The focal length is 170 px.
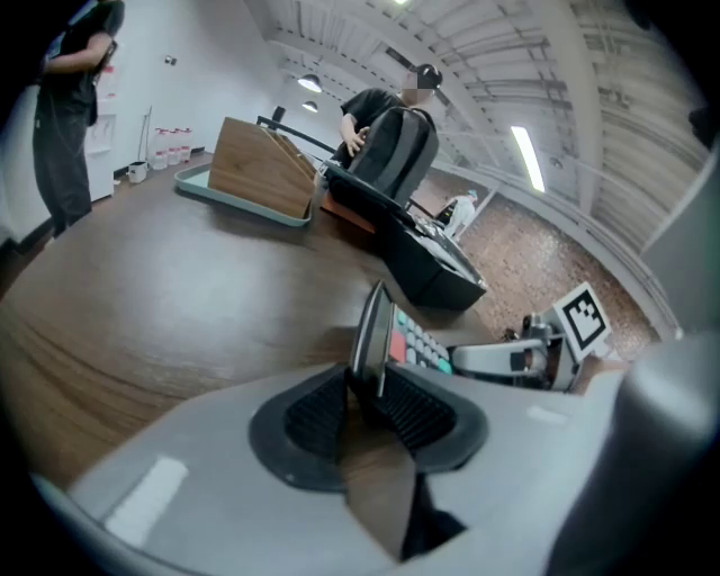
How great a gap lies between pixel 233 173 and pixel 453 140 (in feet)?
15.823

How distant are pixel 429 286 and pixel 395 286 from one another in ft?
0.218

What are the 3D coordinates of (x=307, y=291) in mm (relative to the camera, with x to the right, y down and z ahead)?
(-61, 11, 188)

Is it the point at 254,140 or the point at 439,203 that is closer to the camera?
the point at 254,140

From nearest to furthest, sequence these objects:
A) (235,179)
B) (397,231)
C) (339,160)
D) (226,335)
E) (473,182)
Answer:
(226,335)
(235,179)
(397,231)
(339,160)
(473,182)

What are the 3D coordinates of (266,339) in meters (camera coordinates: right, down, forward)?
(-0.077, 0.047, 0.124)

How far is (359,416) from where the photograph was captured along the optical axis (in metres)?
0.116

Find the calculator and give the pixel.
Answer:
[378,331]

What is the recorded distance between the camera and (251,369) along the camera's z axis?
101 millimetres

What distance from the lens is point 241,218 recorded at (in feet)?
0.692

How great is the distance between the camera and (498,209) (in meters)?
2.931

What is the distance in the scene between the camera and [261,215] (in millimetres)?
244

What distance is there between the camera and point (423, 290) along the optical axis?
280 millimetres

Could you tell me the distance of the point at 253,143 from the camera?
0.595ft

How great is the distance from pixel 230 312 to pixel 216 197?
0.687 ft

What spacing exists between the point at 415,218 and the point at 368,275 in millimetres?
217

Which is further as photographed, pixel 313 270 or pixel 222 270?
pixel 313 270

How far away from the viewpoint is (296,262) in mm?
214
